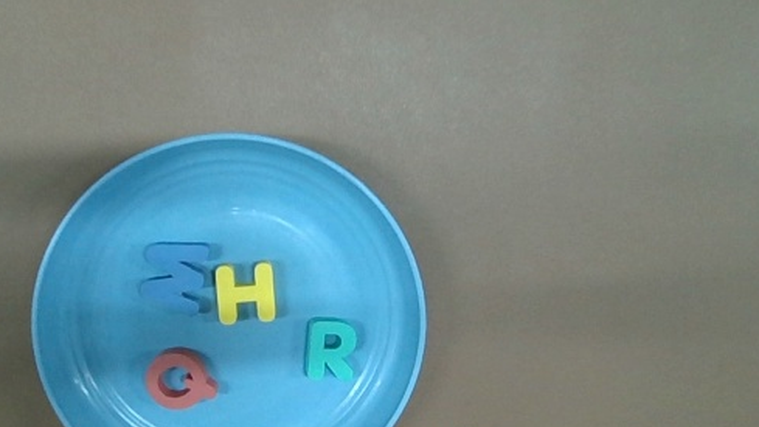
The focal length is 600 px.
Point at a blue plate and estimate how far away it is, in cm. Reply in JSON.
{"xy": [295, 407], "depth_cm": 32.9}
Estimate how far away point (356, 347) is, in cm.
32.5
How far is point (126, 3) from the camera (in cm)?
30.0
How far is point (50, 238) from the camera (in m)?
0.31
